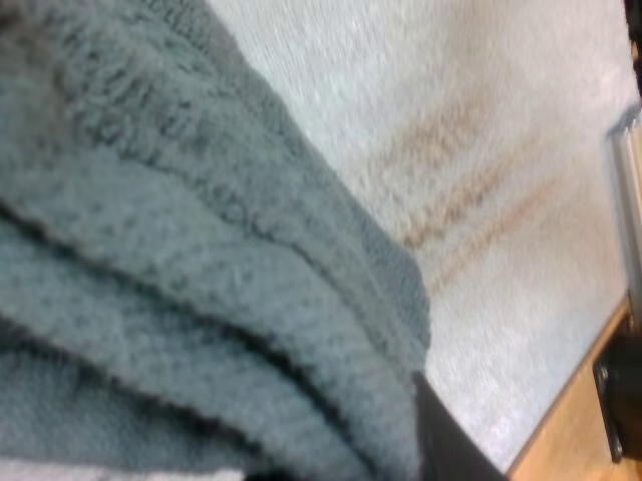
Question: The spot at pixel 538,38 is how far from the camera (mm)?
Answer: I'd say 343mm.

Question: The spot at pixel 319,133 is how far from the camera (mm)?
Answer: I'd say 231mm.

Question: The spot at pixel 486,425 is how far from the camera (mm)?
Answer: I'd say 327mm.

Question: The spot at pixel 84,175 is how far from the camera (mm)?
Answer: I'd say 100mm.

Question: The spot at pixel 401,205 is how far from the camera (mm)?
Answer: I'd say 268mm.

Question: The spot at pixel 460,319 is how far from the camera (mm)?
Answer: I'd say 307mm.

